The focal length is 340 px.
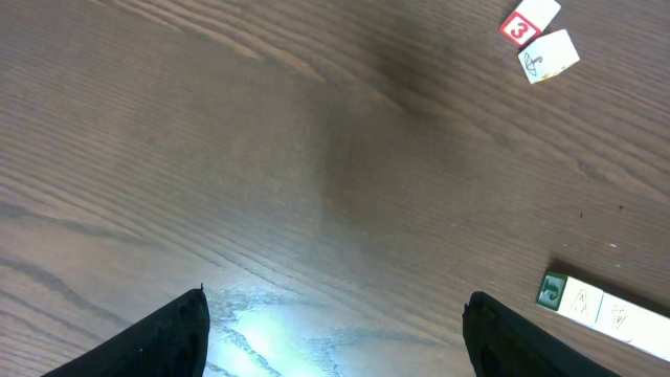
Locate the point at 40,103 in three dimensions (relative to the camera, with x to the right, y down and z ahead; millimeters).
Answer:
(-260, -76, 295)

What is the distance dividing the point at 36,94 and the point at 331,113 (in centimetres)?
26.0

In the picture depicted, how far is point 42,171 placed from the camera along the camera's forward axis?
0.288m

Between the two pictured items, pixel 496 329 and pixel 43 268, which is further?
pixel 43 268

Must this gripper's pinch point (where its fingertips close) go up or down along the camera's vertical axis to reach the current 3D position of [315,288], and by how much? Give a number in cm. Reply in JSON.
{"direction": "down", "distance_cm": 4.9}

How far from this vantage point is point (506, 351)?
74 millimetres

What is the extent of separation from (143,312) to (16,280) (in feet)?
0.355

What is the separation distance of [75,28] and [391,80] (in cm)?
28.9

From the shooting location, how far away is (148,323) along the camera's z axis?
0.072 metres

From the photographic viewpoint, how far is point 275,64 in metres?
0.307

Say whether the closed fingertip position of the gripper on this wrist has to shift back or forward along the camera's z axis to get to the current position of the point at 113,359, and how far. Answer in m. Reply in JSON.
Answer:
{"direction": "back", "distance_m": 0.036}

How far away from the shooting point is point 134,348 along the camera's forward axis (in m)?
0.063

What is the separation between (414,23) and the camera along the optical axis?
317mm

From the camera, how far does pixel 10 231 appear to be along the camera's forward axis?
28.1cm

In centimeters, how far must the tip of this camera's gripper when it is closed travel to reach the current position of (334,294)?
19.8

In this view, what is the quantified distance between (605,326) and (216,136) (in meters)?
0.353

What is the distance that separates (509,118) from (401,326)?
0.208 m

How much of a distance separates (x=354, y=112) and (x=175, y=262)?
20.0 centimetres

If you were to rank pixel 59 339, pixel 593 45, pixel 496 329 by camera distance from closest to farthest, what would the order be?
pixel 496 329
pixel 59 339
pixel 593 45

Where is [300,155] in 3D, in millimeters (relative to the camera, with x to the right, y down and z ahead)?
(-32, -30, 298)

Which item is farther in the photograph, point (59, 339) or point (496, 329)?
point (59, 339)

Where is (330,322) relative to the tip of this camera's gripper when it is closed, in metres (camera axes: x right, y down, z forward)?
(-0.005, 0.077, 0.187)

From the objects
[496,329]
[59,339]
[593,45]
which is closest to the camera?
[496,329]

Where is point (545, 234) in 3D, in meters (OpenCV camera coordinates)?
(0.184, 0.039, 0.298)

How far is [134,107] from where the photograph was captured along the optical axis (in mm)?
298

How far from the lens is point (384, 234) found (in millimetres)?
293
